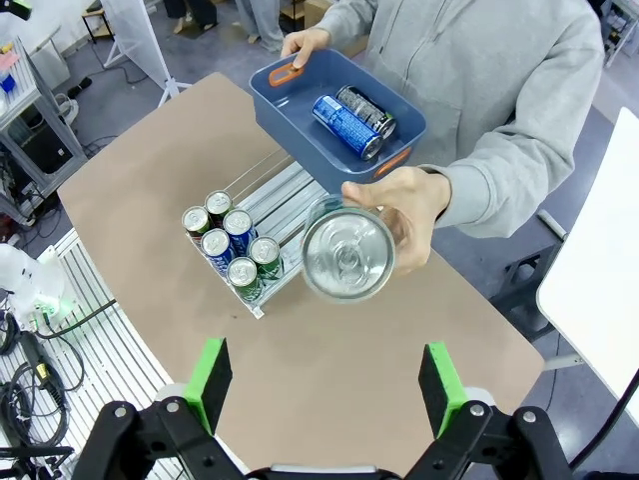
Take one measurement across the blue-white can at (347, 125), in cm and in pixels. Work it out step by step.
Real size ~ 4.8 cm
Opposite edges: (337, 137), (356, 116)
Size in pixels = sqrt((356 - 337)**2 + (137 - 116)**2) = 28 px
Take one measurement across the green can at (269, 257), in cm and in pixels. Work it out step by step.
Real size ~ 4.4 cm
Opposite edges: (254, 261), (279, 255)
Size in pixels = sqrt((279 - 254)**2 + (261 - 255)**2) = 26 px
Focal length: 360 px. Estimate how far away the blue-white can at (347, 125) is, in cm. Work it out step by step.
Depth = focal length * real size / size in pixels = 360 * 4.8 / 28 = 61.7 cm
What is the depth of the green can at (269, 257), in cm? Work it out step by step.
Depth = focal length * real size / size in pixels = 360 * 4.4 / 26 = 60.9 cm
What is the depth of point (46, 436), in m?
0.68
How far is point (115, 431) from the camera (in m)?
0.08
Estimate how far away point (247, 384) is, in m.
0.66
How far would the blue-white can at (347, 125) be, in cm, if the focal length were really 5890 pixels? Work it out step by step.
Depth = focal length * real size / size in pixels = 5890 * 4.8 / 28 = 1009.7 cm
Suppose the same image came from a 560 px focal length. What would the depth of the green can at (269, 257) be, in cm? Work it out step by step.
Depth = focal length * real size / size in pixels = 560 * 4.4 / 26 = 94.8 cm
